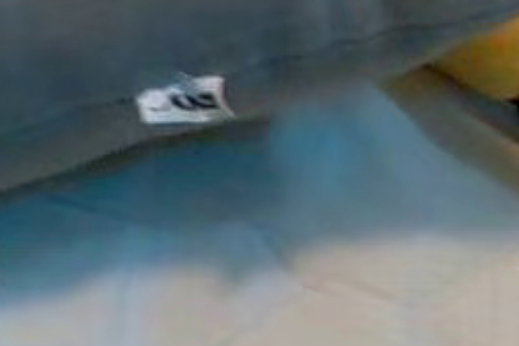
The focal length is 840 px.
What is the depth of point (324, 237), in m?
0.29
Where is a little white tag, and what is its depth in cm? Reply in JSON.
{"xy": [196, 99], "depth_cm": 22.4}
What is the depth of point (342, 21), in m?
0.22
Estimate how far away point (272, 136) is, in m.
0.31
